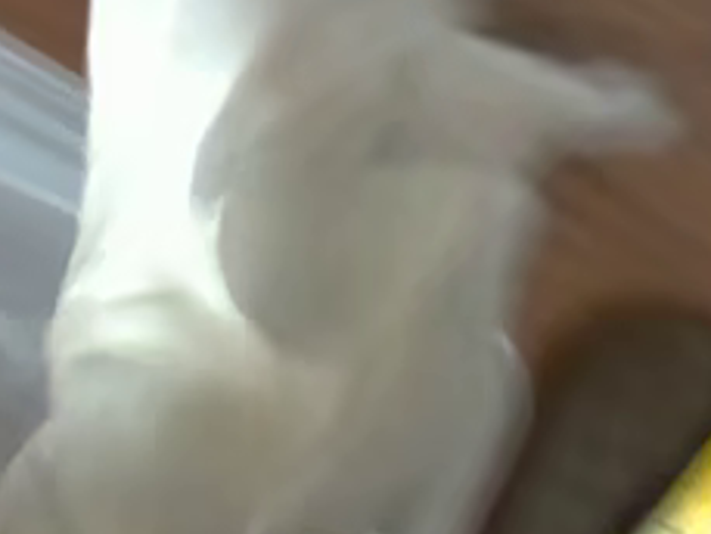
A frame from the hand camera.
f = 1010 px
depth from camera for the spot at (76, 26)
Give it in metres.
0.355 m
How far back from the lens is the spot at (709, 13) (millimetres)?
408 mm
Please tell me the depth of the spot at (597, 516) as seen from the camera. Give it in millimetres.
350 mm
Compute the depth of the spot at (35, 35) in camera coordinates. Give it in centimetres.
35.2 cm
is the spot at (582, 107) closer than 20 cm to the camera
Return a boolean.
False
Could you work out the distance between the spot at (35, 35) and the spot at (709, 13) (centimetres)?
25.4 cm
